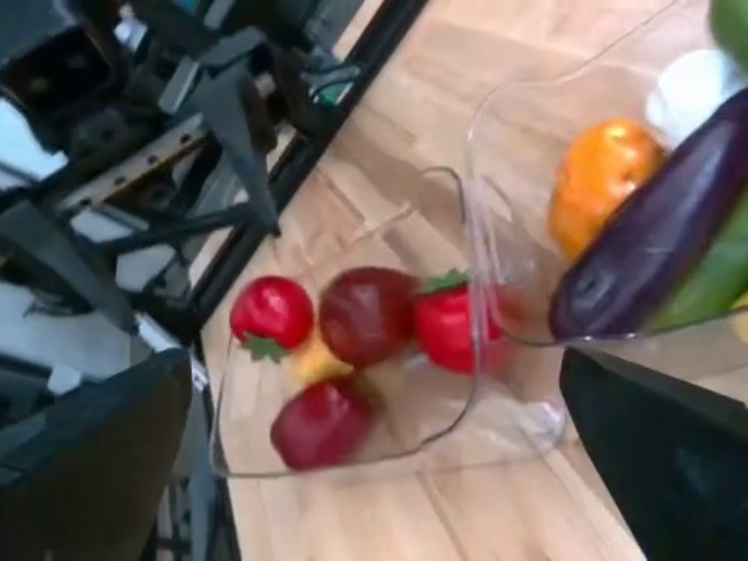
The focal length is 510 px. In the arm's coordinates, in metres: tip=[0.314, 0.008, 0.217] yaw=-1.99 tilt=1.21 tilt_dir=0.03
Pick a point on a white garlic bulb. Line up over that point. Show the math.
White garlic bulb: pixel (698, 91)
Where the gripper would land: (743, 523)
Offset right in the image ~ 0.078 m (as if seen from straight overhead; perspective puts the point's pixel left of the landing spot)
Offset up in the image ~ 0.181 m
Image right, in the arm's axes = (cos(yaw), sin(yaw)) = (cos(-1.99), sin(-1.99)) = (-0.407, -0.913)
Image up, in the arm's axes = (-sin(yaw), cos(yaw)) = (0.913, -0.407)
Move = offset right * image right + offset up * image up = 0.078 * (-0.407, -0.913) + 0.181 * (0.913, -0.407) = (0.134, -0.145) m
New position = tip + move = (0.314, 0.008) + (0.134, -0.145) = (0.448, -0.137) m
Distance to move = sqrt(0.134**2 + (-0.145)**2) = 0.197 m
Lined up to begin with (within 0.02 m)? 0.197 >= 0.02, so no
